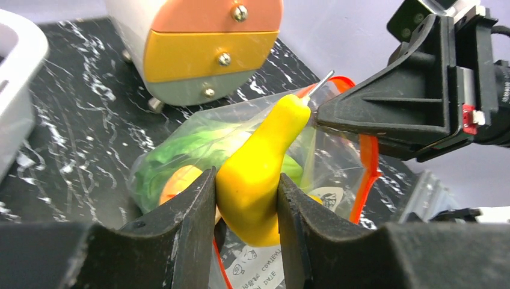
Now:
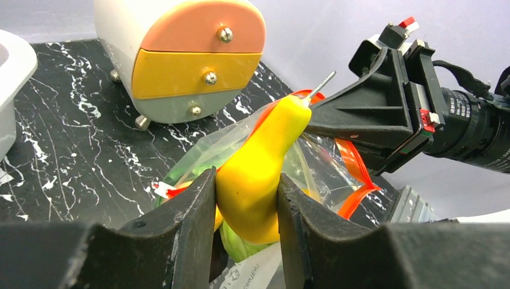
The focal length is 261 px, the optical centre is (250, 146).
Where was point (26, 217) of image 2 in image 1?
[46, 200]
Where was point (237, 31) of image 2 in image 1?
[253, 8]
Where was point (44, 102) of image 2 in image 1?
[59, 85]
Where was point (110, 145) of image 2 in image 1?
[124, 128]
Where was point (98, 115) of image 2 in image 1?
[112, 97]
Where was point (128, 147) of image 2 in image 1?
[142, 130]
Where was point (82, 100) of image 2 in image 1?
[96, 82]
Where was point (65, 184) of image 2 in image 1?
[83, 168]
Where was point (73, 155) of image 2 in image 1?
[89, 138]
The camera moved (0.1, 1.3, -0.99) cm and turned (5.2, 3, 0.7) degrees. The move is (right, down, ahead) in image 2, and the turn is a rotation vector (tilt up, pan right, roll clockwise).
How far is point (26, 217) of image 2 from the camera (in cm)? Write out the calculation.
In image 1: (46, 200)
Lens distortion: small
Corrected for the turn = (46, 200) rotated by (-5.2, -3, -0.7) degrees = (18, 231)
Parallax in y = 231 - 217 = 14 px
Pixels from centre = 231 - 146 = 85 px
Depth = (focal length * move down - pixels from centre * move ahead) / parallax = (261 * 1.3 - 85 * (-0.99)) / 14 = (339.3 - (-84.15)) / 14 = 423.45 / 14 = 30.2 cm
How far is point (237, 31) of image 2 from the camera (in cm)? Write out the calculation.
In image 1: (253, 8)
Lens distortion: small
Corrected for the turn = (253, 8) rotated by (-5.2, -3, -0.7) degrees = (238, 37)
Parallax in y = 37 - 31 = 6 px, too small to triangulate
Depth by eye: about 38.5 cm
